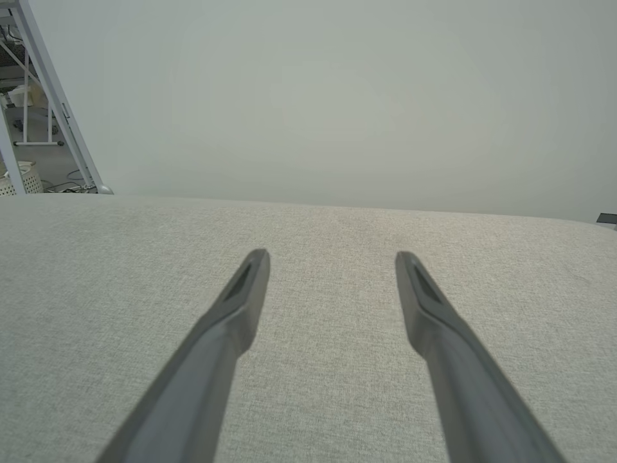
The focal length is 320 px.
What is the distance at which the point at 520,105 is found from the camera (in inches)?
19.11

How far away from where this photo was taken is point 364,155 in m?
0.61

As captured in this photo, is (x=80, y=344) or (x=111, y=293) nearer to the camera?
(x=80, y=344)

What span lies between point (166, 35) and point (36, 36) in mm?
331

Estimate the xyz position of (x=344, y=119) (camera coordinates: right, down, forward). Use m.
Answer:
(0.066, -0.207, 0.580)

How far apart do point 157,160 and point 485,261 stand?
72.8 centimetres

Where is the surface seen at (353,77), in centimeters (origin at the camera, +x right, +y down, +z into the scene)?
(7.7, -26.5, 53.5)

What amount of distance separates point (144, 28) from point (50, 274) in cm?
49.6

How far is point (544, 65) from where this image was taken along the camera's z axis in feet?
1.47

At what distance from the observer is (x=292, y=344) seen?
249mm

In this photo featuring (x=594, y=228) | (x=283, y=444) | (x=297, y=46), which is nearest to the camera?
(x=283, y=444)

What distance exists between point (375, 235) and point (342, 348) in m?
0.17

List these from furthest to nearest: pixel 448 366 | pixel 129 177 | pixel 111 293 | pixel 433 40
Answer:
pixel 129 177, pixel 433 40, pixel 111 293, pixel 448 366

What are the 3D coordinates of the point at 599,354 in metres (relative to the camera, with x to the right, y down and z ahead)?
(0.229, 0.097, 0.231)

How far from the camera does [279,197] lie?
0.72 meters

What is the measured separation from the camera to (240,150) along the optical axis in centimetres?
68.1

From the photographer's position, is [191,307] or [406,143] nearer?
[191,307]

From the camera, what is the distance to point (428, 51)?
0.48 metres

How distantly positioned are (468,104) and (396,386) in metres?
0.48

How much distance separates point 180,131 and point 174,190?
168 mm

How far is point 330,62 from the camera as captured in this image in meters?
0.53

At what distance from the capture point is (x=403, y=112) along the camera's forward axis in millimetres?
543

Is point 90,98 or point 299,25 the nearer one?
point 299,25
